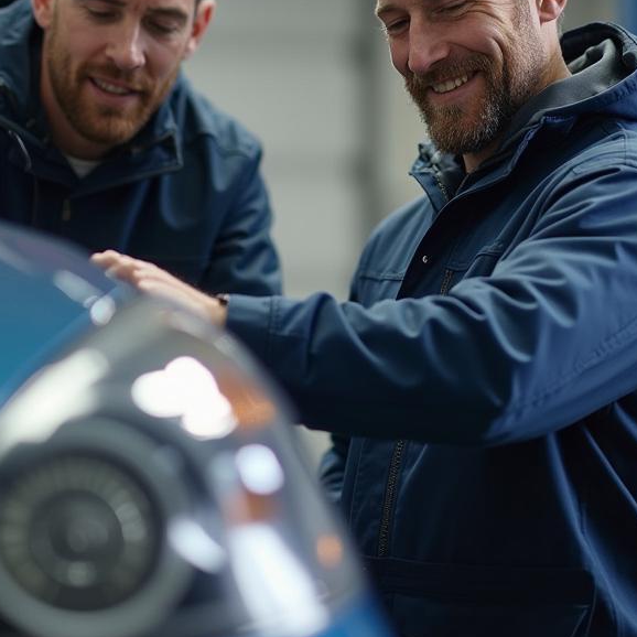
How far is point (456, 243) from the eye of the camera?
163cm

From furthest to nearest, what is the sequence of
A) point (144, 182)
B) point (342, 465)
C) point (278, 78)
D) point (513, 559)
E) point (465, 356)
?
1. point (278, 78)
2. point (144, 182)
3. point (342, 465)
4. point (513, 559)
5. point (465, 356)

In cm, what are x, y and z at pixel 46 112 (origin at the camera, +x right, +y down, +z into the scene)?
(-46, -35, 225)

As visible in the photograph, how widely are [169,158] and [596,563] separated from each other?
1141 mm

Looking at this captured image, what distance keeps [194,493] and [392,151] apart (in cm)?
907

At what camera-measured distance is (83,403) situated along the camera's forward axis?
28.2 inches

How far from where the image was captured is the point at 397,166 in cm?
973

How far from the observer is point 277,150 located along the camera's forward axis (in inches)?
378

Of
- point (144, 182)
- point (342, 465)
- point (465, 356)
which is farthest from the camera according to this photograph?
point (144, 182)

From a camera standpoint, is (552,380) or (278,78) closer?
(552,380)

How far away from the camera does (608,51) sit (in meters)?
1.71

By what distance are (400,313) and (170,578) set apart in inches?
23.0

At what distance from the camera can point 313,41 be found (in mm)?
9640

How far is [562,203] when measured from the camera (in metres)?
1.42

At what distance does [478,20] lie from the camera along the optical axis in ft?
5.44

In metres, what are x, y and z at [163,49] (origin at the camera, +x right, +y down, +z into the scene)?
(-0.26, -0.45, 2.24)

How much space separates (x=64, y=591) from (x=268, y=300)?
60 cm

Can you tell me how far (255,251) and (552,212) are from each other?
1.04m

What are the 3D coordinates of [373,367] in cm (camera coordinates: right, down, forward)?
(5, 4, 120)

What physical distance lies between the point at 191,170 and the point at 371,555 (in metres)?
1.03

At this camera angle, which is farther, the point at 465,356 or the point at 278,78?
the point at 278,78

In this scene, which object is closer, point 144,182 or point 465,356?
point 465,356

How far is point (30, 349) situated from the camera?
0.76 meters
